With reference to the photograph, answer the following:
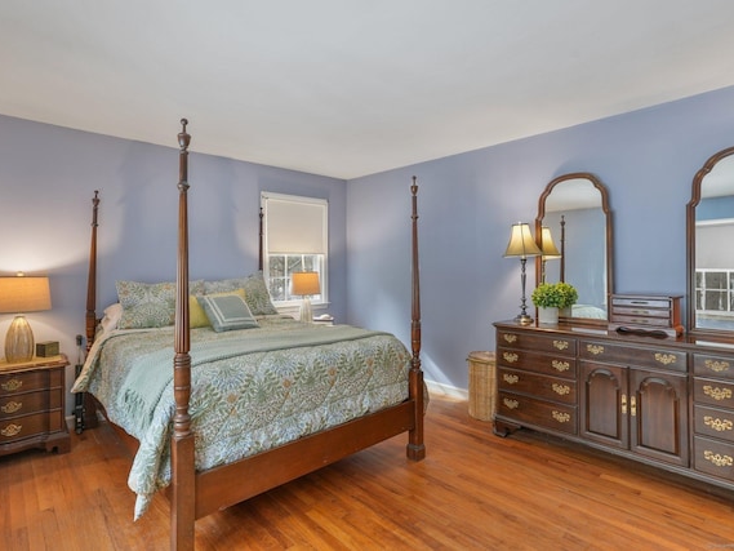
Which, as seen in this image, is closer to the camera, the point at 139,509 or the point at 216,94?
the point at 139,509

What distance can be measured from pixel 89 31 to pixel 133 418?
1936 mm

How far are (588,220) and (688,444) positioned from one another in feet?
5.48

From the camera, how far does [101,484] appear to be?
8.28 feet

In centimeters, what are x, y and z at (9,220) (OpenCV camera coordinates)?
(-271, -42, 315)

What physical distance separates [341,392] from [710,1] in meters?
2.59

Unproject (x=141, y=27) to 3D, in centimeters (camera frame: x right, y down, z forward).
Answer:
(-108, -119, 200)

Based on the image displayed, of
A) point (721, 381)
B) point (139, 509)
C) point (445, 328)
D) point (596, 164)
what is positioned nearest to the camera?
point (139, 509)

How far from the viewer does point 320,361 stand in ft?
7.79

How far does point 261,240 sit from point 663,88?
366cm

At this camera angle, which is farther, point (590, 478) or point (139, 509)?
point (590, 478)

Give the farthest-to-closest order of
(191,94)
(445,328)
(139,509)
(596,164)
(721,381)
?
(445,328) → (596,164) → (191,94) → (721,381) → (139,509)

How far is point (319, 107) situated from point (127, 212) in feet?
6.61

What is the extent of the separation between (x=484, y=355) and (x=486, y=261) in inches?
35.0

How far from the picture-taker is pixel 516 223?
3.67 m

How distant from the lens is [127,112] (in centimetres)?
307

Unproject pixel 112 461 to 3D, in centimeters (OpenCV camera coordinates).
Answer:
(-173, 126, 283)

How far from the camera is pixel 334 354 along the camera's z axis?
97.2 inches

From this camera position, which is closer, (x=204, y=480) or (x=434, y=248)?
(x=204, y=480)

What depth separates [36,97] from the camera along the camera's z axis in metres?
2.81

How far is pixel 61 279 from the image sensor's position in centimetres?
337

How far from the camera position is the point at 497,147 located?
3.92 metres

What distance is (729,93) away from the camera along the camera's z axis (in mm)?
2703
